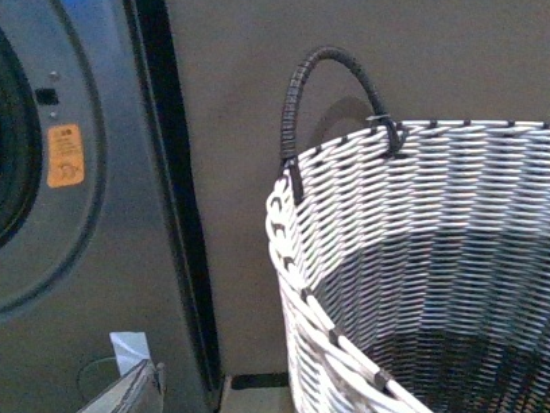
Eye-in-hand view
Now find how far the spot at pixel [488, 242] is from the woven basket at [499, 201]. Measure in centimeters. Tell me briefly.
I get 4.3 centimeters.

Camera-wise, the woven basket at [499, 201] or the spot at pixel [158, 335], which is closer? Tell me briefly.
The woven basket at [499, 201] is closer to the camera.

How far do you reckon the spot at pixel [483, 196] is from the spot at pixel [14, 168] in centimeters? Tell me briefly.
Best guess: 41.0 centimeters.

For this image, determine the depth of the spot at pixel [309, 246]. Measure in centimeters. Tell me briefly.
Depth: 43.9 centimeters.

